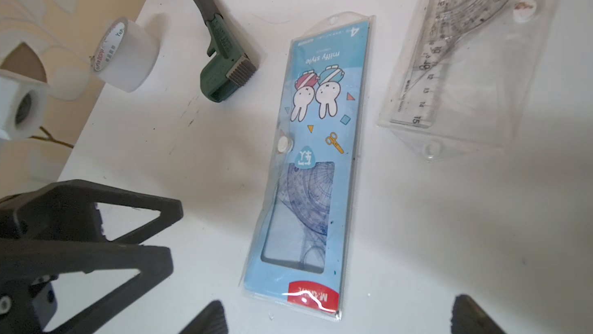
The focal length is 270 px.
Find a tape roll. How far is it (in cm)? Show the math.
Position in the image: (127, 51)
Edges: (110, 84), (141, 27)
Span in pixels = √((141 − 110)² + (84 − 27)²) = 65 px
Physical span ≈ 9.0 cm
Depth = focal length × physical span ÷ span in pixels = 270 × 9.0 ÷ 65 = 37.4 cm
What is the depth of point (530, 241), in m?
0.14
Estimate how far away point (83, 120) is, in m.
0.53
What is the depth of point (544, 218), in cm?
13.9
